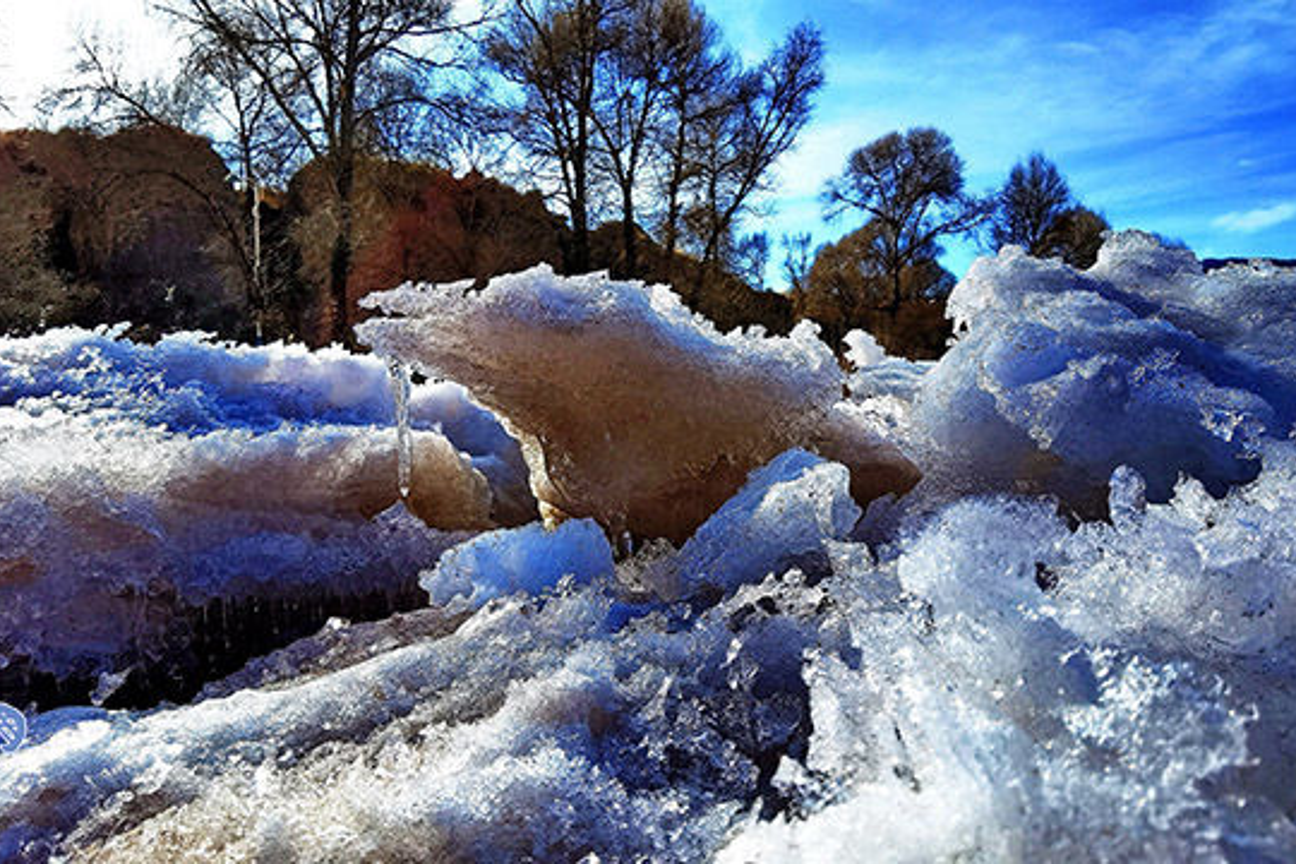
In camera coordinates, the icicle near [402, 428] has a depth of 107.7 cm.
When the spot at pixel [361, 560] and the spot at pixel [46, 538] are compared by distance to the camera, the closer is the spot at pixel [46, 538].
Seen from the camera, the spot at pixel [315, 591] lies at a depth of 101.7 cm.
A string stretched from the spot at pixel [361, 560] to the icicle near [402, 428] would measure 12.2 cm.
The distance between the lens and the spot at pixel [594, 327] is 95.5 cm.
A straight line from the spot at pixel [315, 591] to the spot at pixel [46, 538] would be 21.5 cm long.
